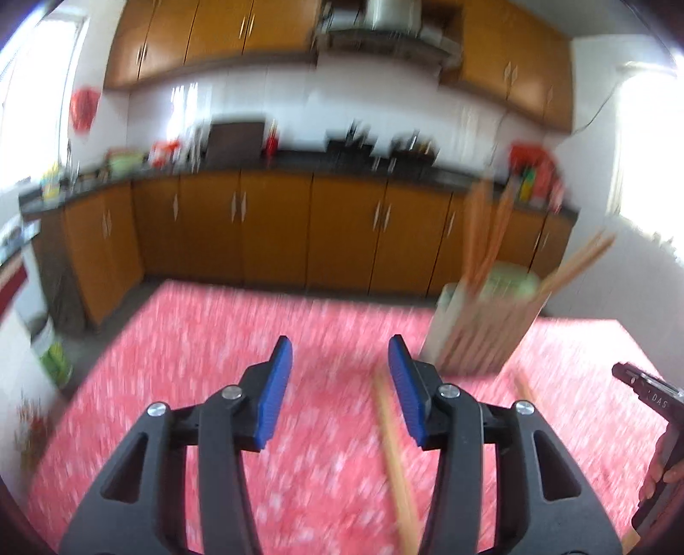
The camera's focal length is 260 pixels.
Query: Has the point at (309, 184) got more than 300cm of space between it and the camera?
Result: Nope.
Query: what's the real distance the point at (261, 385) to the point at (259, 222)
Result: Approx. 140cm.
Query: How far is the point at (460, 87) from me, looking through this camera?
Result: Approx. 132cm.
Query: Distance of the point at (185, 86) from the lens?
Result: Approx. 137cm.
